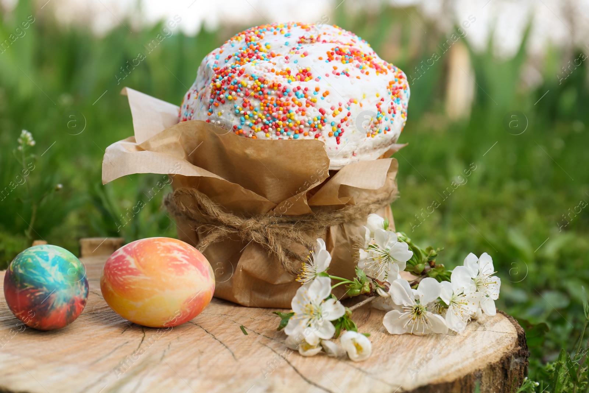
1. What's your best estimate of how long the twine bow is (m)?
About 0.123 metres, I think.
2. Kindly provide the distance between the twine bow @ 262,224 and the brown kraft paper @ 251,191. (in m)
0.019 metres
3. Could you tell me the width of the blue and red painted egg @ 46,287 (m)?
Close to 0.042 metres.
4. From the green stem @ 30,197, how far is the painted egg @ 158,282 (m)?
Approximately 0.215 metres.
